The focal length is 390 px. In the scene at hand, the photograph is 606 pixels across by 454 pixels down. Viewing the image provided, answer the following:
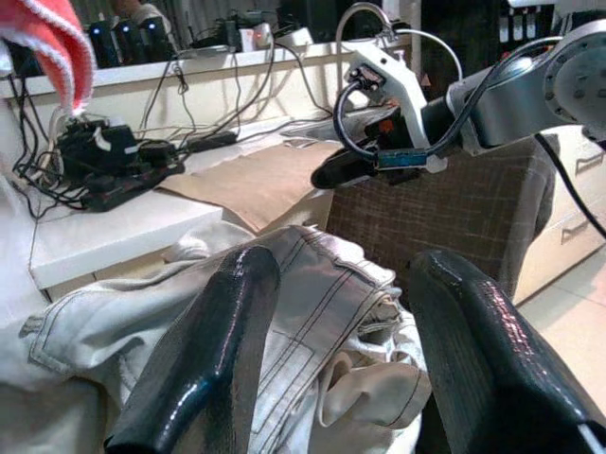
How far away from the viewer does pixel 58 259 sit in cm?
50.6

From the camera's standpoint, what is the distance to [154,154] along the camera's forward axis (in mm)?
783

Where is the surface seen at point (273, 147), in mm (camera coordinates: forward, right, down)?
(891, -76, -187)

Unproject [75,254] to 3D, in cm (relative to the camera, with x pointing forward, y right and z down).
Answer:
(51.9, -31.3, 3.6)

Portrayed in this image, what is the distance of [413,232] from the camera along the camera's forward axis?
1.885 feet

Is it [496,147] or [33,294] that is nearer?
[496,147]

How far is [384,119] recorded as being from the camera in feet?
1.057

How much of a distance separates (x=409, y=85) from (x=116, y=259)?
0.465 meters

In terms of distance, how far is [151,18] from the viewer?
2.979 feet

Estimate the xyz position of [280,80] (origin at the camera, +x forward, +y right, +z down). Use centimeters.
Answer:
(110.0, -7.2, -42.2)

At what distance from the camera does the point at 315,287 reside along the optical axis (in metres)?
0.373

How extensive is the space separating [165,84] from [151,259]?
0.532m

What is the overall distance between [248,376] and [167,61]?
3.285 feet

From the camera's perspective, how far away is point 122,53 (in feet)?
2.991

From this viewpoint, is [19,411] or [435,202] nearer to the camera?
[19,411]

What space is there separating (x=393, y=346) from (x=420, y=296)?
0.337 metres

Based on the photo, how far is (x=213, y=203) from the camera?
0.634 meters

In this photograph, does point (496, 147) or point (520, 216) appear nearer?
point (496, 147)

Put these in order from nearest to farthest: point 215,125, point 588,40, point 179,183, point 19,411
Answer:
point 588,40 → point 19,411 → point 179,183 → point 215,125

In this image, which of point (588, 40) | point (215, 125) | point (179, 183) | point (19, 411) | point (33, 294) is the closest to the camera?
point (588, 40)

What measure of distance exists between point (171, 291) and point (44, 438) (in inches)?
6.40

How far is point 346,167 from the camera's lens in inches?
13.64

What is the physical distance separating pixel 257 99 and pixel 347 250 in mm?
793
